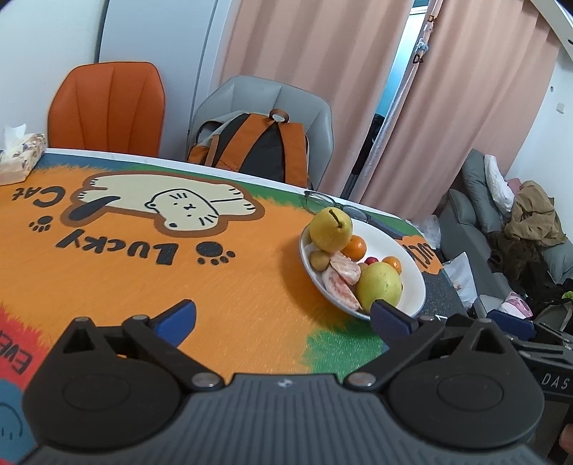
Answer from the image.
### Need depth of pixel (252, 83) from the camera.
Approx. 803 mm

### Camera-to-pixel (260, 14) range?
Approx. 1046 mm

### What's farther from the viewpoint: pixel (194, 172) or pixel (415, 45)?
Pixel (415, 45)

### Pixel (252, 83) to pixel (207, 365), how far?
Approx. 871 mm

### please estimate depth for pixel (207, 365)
Approx. 233 mm

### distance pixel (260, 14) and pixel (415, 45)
Approx. 923 mm

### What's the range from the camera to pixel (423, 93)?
Approx. 1316 mm

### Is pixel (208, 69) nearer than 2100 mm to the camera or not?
Yes

